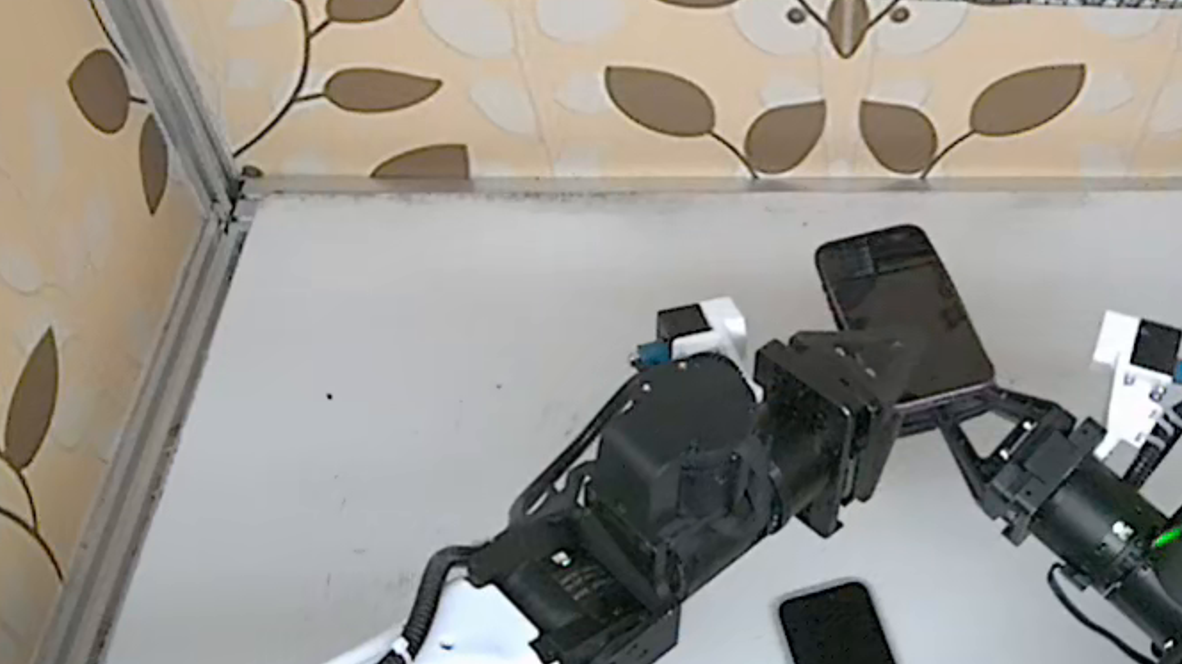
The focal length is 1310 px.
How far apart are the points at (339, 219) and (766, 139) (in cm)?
40.6
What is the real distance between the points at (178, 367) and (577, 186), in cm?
38.9
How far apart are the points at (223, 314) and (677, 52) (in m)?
0.461
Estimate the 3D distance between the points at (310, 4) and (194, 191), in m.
0.246
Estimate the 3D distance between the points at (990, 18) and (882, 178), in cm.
20.4
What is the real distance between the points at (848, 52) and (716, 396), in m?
0.638
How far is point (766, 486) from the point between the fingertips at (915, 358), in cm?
14.5
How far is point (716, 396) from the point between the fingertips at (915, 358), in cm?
19.7
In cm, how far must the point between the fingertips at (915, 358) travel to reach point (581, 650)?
27.7
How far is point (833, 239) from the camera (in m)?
0.825
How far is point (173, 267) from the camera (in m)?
1.222
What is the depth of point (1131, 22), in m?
1.117
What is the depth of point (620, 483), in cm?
57.2
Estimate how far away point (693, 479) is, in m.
0.573
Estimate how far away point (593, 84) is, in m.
1.183
